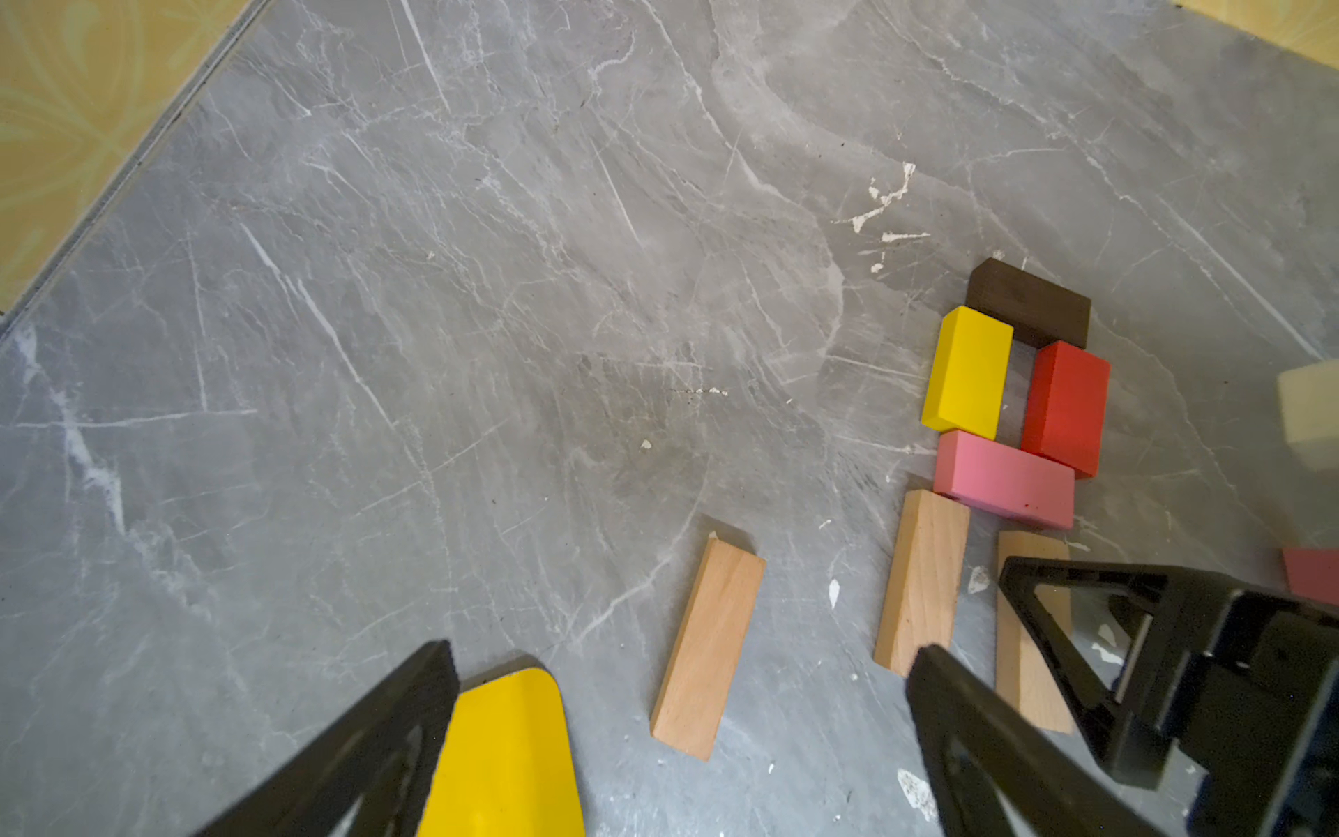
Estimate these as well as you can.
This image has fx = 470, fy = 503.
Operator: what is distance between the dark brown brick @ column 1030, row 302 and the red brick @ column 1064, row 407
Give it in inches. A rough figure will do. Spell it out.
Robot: Two inches.
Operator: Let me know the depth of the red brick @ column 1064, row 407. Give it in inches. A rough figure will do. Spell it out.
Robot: Nine inches.
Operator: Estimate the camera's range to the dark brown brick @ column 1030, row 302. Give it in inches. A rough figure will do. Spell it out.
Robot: Ten inches.
